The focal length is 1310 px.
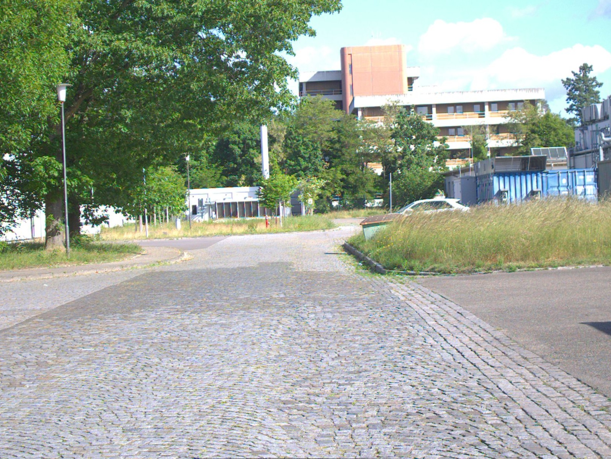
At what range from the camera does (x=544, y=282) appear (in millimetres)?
23074

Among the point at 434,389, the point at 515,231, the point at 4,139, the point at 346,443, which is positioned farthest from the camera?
the point at 4,139

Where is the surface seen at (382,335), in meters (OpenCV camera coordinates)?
(0.90, 1.23, 15.27)

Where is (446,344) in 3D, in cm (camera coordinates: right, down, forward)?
(154, 125, 1436)

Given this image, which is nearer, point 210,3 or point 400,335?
point 400,335

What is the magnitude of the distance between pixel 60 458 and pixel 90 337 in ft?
25.6

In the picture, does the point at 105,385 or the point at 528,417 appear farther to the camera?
the point at 105,385

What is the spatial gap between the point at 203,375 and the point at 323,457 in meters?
4.09

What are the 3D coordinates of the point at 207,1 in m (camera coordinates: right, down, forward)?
(-3.12, -7.26, 41.87)

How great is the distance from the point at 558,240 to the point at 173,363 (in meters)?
16.2

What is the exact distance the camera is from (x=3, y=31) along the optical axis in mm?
30943

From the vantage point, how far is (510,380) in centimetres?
1126

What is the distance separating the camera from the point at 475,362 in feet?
41.5

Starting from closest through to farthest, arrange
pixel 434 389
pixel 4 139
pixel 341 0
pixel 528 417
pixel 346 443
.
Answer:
1. pixel 346 443
2. pixel 528 417
3. pixel 434 389
4. pixel 4 139
5. pixel 341 0

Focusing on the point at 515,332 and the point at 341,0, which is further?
the point at 341,0

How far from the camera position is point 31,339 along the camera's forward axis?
15.9 meters

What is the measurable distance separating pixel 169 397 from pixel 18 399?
1.34 metres

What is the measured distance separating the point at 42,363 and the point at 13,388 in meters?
1.76

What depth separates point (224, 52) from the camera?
43.4 m

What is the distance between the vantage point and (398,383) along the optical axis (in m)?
11.2

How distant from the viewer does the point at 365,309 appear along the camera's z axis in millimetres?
19158

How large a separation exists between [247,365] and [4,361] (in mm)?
2706

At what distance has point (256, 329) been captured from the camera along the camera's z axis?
16.3 meters
